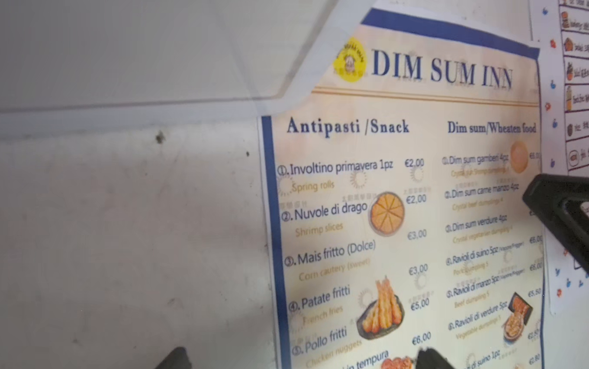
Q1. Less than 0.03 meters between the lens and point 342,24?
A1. No

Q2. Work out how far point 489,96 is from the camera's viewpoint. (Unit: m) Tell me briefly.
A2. 0.173 meters, roughly.

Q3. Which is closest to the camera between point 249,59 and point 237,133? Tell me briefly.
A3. Point 249,59 is closer.

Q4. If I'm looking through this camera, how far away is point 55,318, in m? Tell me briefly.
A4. Somewhere near 0.088 meters.

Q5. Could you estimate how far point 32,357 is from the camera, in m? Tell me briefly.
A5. 0.085 meters.

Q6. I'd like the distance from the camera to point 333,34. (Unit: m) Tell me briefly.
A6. It's about 0.080 meters away.

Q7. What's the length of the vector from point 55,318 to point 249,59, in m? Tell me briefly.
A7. 0.093 meters

